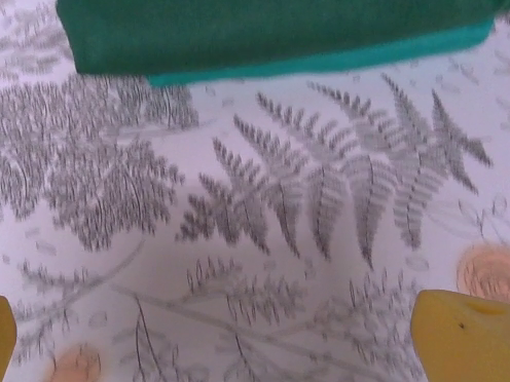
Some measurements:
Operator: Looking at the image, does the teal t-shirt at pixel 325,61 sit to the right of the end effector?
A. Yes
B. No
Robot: A
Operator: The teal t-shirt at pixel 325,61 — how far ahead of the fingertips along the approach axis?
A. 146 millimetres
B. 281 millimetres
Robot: A
